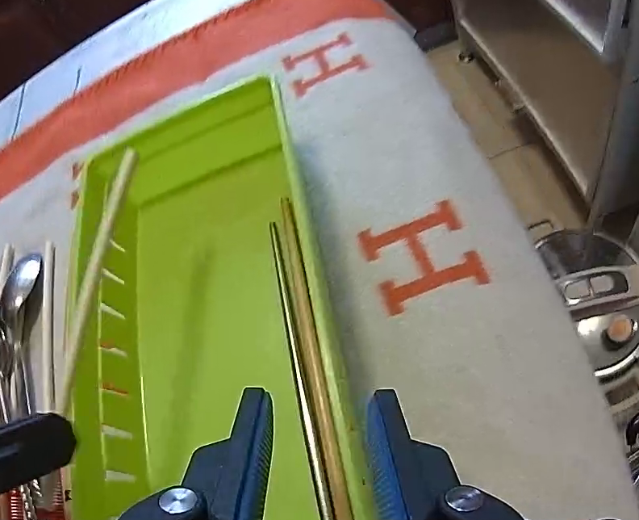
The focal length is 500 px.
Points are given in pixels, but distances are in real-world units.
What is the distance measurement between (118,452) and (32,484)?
0.280 feet

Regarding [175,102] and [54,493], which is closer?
[54,493]

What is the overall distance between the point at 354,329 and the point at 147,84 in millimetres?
262

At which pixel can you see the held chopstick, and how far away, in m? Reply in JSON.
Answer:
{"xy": [102, 247], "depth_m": 0.230}

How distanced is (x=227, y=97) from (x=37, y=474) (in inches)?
7.59

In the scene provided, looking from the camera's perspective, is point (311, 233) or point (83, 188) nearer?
point (311, 233)

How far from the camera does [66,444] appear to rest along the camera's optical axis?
5.71 inches

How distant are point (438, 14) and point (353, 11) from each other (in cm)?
90.6

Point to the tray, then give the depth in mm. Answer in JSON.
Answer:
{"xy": [207, 247], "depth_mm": 254}

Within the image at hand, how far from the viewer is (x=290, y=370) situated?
8.23 inches

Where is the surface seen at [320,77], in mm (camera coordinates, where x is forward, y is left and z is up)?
(287, -1, 111)

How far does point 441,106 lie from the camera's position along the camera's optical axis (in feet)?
0.851

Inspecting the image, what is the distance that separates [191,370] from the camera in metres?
0.225

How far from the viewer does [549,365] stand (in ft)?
0.586

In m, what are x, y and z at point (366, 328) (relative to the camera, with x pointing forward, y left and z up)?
(0.208, -0.020, -0.029)

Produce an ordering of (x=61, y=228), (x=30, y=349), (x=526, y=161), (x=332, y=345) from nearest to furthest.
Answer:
(x=332, y=345) → (x=30, y=349) → (x=61, y=228) → (x=526, y=161)

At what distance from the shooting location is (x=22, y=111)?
1.416 feet

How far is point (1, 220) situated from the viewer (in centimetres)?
34.8

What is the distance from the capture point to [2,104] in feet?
1.525
